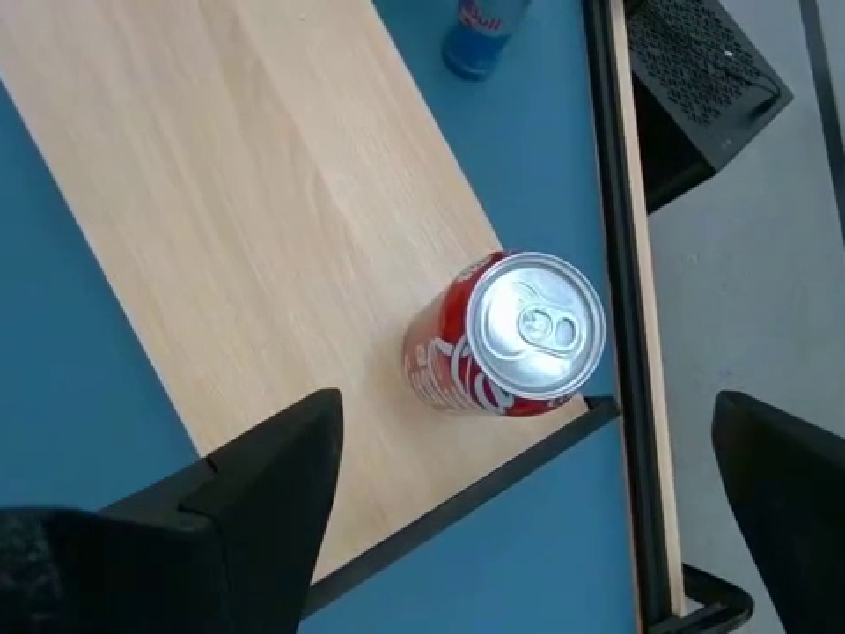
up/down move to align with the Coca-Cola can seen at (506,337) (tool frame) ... down by 0.8 inches
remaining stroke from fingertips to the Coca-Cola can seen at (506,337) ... 3.6 inches
